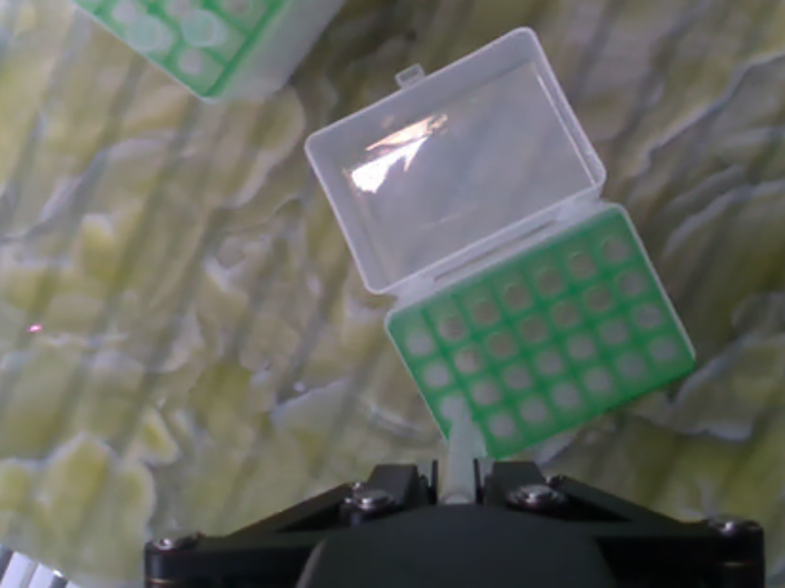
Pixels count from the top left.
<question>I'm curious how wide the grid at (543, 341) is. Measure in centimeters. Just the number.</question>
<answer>8.2</answer>
